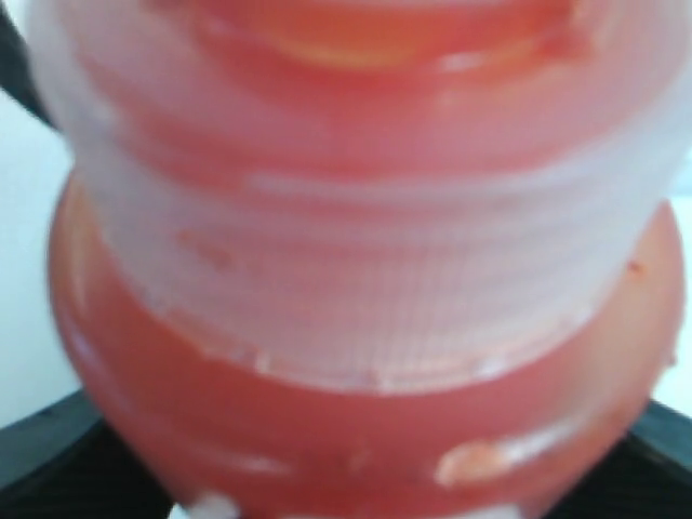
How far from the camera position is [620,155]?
27.6cm

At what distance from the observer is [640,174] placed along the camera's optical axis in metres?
0.276

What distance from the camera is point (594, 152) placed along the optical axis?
0.271 meters

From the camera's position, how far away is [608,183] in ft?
0.883

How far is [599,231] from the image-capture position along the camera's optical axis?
0.842 ft

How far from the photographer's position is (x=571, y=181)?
0.854 ft

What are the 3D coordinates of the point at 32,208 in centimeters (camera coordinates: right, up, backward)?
(-16.0, 1.5, -27.5)

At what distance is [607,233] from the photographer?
258 millimetres

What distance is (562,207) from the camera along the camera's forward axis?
0.833 ft

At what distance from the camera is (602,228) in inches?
10.18
